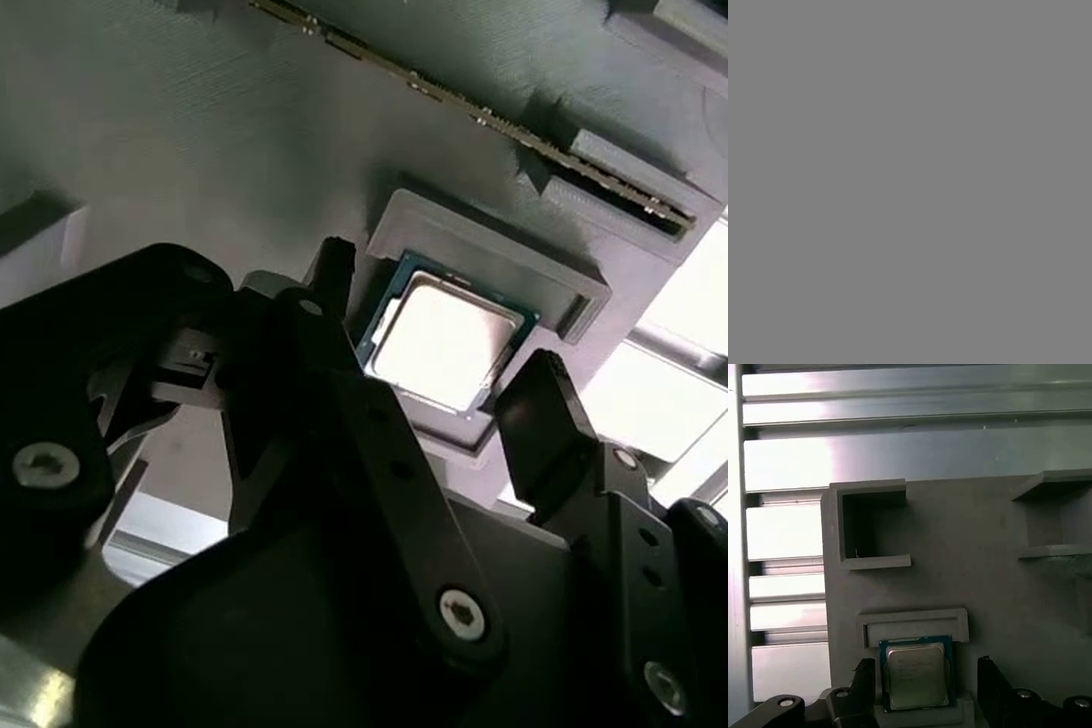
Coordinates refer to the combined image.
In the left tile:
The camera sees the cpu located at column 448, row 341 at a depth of 150 millimeters.
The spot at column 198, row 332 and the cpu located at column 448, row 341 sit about 70 millimeters from each other.
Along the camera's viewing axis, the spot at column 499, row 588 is 76 millimeters out.
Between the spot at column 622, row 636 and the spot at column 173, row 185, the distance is 134 millimeters.
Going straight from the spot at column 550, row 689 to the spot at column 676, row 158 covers 120 millimeters.
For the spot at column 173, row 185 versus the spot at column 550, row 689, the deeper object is the spot at column 173, row 185.
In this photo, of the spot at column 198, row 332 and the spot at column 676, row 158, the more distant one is the spot at column 676, row 158.
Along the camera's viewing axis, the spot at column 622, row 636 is 68 millimeters out.
